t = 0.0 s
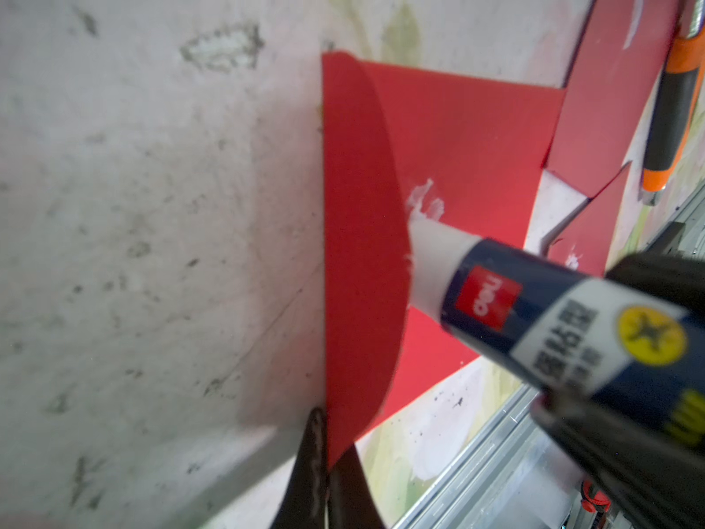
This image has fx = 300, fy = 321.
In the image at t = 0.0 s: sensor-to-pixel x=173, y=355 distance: 6.2 centimeters.
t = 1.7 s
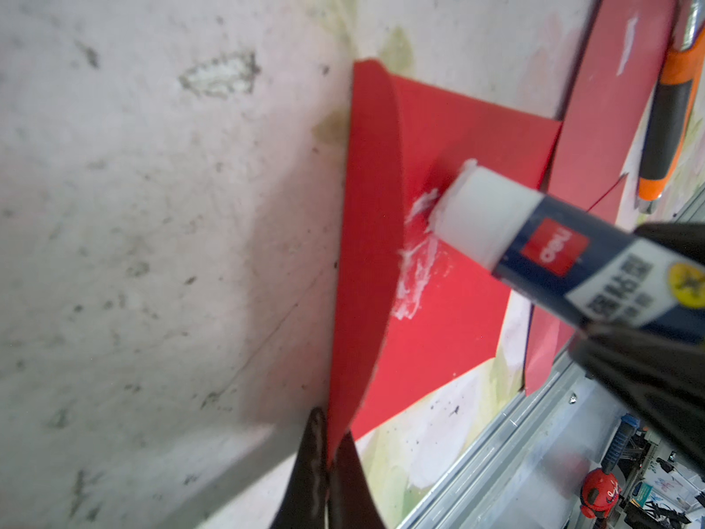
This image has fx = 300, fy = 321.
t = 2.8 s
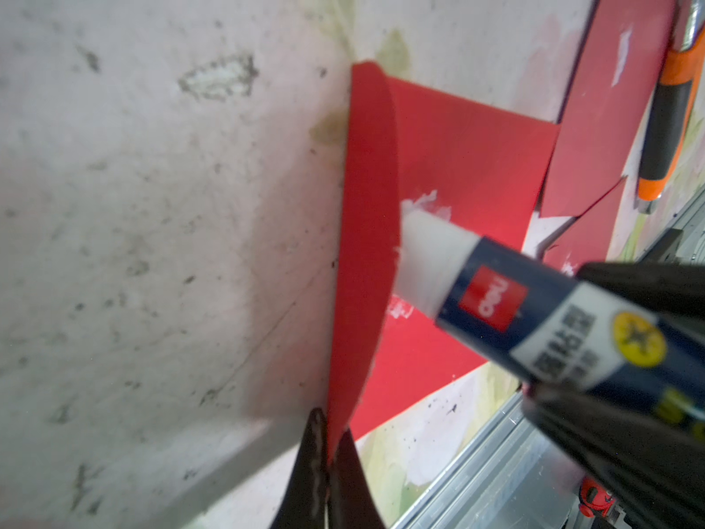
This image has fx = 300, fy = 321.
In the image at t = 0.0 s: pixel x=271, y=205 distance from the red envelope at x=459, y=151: 6.4 centimeters.
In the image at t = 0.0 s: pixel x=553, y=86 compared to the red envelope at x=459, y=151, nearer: The red envelope at x=459, y=151.
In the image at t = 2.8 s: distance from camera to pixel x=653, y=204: 24.6 centimeters.
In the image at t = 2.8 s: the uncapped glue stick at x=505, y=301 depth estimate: 6.7 centimeters.
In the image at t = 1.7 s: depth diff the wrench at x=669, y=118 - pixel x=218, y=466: 12.1 centimeters.
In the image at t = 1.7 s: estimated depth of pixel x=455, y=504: 20.1 centimeters.
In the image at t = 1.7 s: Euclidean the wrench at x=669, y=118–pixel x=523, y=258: 21.1 centimeters.
